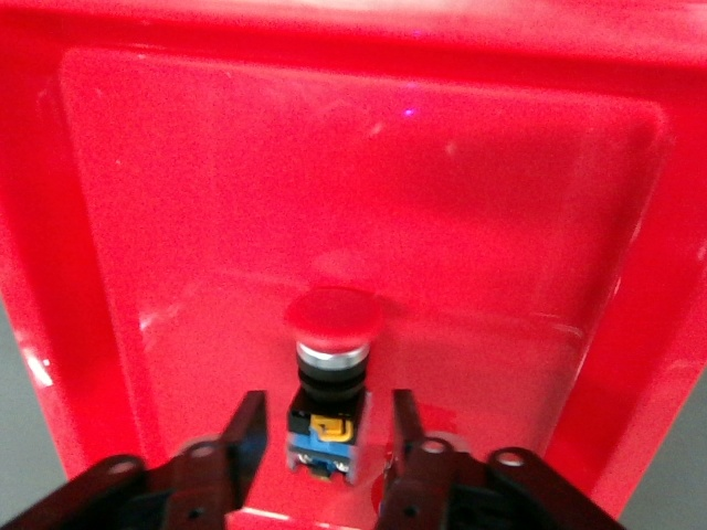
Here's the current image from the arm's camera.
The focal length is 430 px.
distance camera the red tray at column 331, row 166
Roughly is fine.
15 cm
